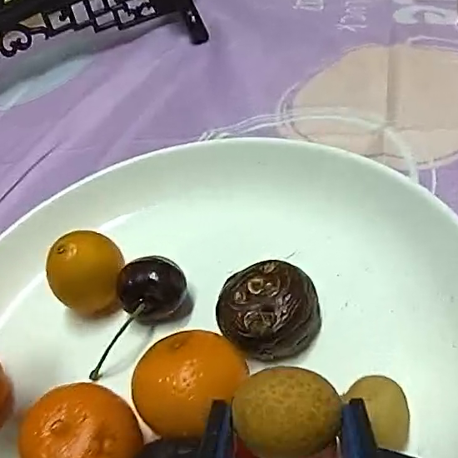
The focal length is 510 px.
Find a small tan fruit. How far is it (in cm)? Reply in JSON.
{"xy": [286, 410], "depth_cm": 11.3}
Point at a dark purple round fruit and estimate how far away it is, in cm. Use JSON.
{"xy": [152, 286], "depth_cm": 20.1}
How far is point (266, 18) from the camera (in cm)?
44.9
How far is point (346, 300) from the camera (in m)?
0.21
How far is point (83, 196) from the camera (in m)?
0.25
